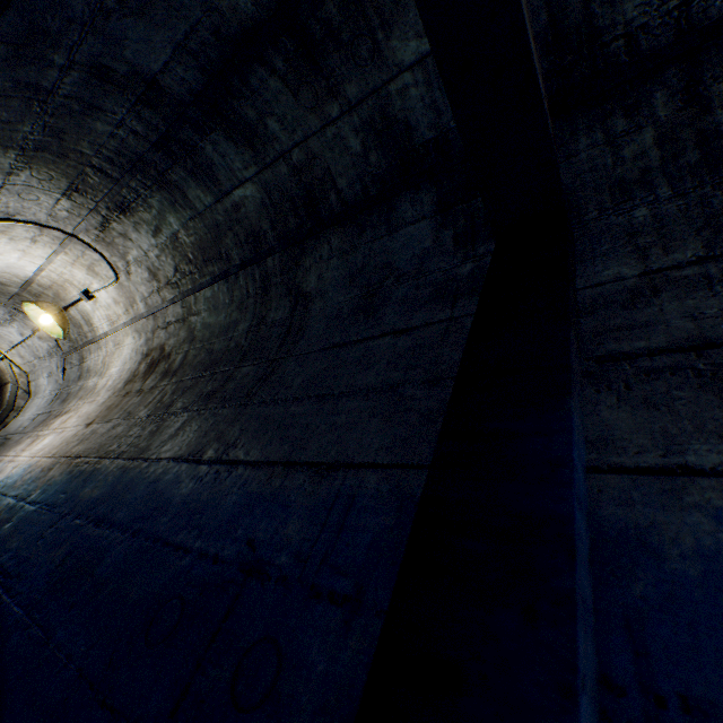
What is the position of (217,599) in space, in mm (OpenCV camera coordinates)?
(-363, 600, 912)

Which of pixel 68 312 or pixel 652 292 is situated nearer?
pixel 652 292

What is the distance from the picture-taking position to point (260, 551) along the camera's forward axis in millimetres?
966

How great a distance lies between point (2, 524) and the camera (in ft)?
7.01

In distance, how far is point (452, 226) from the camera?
1.66m

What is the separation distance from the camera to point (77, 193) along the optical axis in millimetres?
2633

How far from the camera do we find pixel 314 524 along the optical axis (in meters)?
0.95

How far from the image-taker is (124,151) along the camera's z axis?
2.27m

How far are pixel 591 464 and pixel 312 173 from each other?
6.57ft

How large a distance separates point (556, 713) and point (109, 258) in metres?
4.10

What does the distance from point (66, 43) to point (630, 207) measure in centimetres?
236

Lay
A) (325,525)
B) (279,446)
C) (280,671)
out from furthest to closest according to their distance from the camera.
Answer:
(279,446), (325,525), (280,671)

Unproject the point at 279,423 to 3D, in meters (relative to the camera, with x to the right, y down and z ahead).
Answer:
(-0.33, 0.25, 1.46)

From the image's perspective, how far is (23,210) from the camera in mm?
2756

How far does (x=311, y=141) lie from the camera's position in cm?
197

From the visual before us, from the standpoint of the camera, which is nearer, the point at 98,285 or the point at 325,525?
the point at 325,525

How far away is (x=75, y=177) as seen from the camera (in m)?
2.47

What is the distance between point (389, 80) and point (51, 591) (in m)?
2.50

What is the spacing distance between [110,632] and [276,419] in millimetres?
789

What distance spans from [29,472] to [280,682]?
10.4 feet

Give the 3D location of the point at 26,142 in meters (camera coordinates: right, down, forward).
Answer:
(-1.92, -1.25, 2.07)

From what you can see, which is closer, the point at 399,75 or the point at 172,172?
the point at 399,75

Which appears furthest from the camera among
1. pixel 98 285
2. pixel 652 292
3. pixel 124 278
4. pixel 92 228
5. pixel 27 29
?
pixel 98 285
